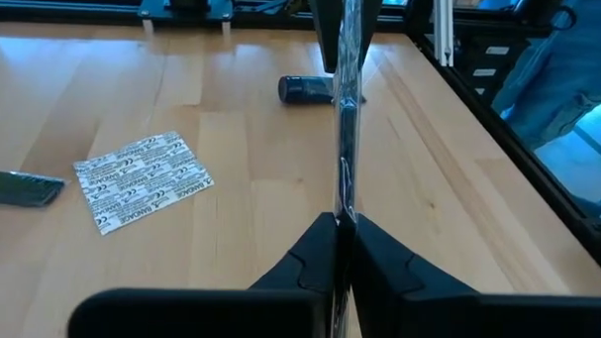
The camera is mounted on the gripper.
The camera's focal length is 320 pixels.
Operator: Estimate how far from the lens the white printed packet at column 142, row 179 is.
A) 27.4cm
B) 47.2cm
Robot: A
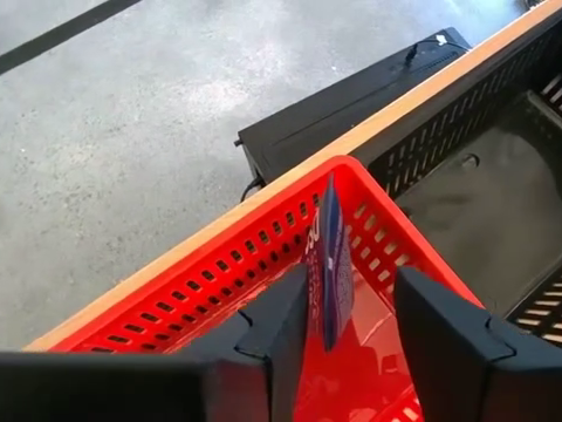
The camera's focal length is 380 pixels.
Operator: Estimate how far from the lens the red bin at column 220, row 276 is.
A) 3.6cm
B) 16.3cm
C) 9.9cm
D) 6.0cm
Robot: B
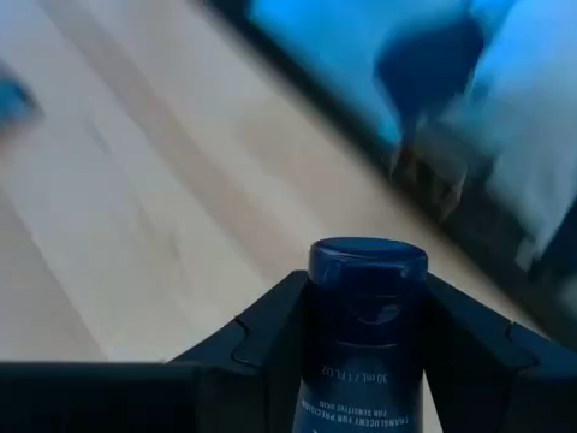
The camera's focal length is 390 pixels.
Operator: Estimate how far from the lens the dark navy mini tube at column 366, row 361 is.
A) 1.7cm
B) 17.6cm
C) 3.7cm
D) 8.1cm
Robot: D
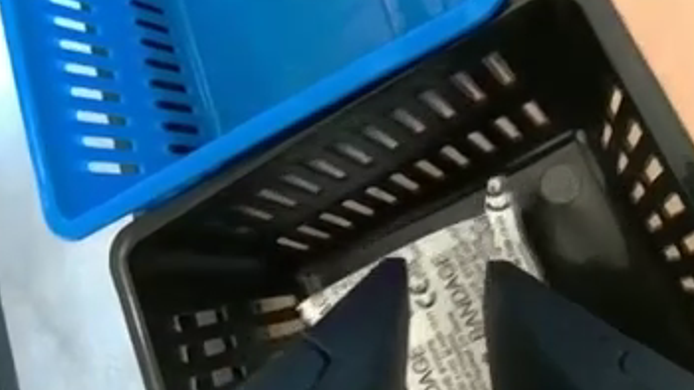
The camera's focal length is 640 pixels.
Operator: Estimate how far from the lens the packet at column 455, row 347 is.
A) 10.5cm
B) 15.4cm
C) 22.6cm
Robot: B
